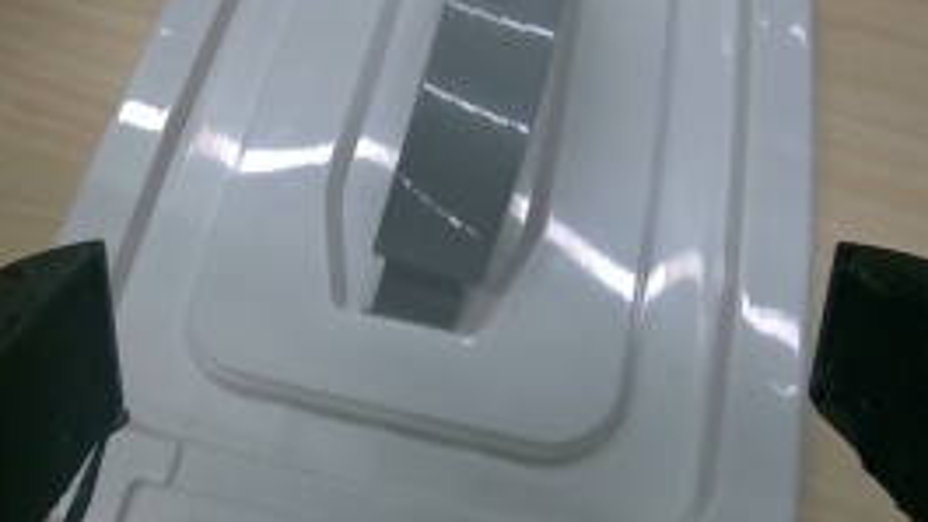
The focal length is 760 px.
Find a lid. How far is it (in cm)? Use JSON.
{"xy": [481, 232], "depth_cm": 15.8}
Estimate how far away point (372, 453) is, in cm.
16.4
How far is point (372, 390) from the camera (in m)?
0.168
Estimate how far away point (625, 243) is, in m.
0.184
